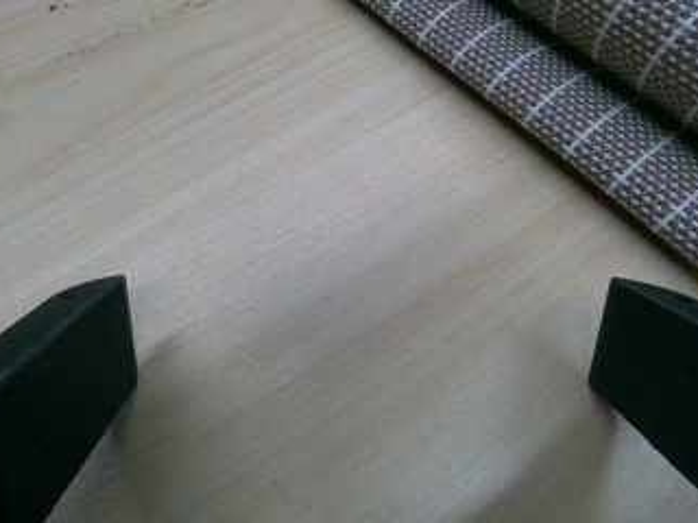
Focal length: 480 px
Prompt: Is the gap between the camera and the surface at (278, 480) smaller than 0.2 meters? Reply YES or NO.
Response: YES

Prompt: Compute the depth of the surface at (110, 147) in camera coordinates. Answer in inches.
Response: 4.8 inches

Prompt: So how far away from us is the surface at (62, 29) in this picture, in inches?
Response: 5.6 inches

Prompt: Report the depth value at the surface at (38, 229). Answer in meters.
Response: 0.111 meters

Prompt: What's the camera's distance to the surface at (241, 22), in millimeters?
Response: 147 millimeters

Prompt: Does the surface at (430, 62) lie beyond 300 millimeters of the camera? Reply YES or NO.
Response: NO

